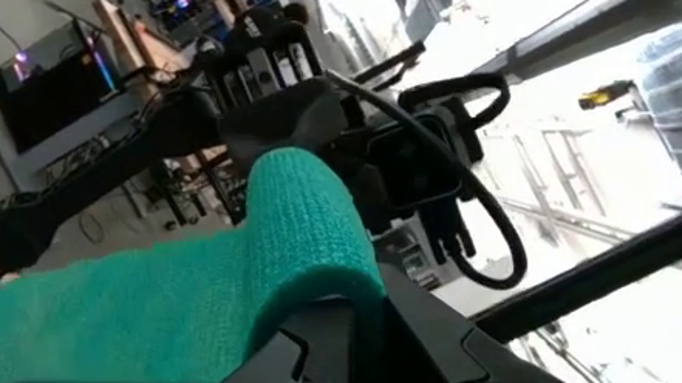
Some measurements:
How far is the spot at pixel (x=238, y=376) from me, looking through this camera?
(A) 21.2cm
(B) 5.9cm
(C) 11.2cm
B
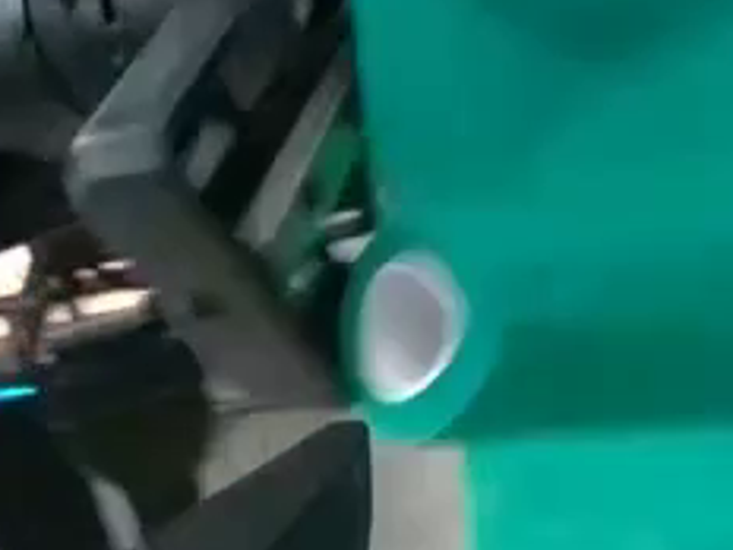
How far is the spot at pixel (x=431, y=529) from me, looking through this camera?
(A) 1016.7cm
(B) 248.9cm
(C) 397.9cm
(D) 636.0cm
B
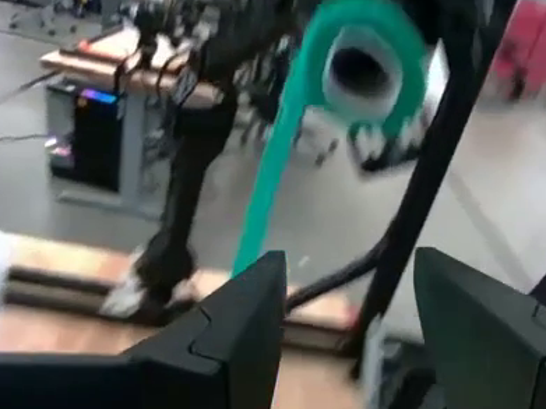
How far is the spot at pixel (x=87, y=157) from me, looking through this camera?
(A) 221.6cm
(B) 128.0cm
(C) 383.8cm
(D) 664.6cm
A
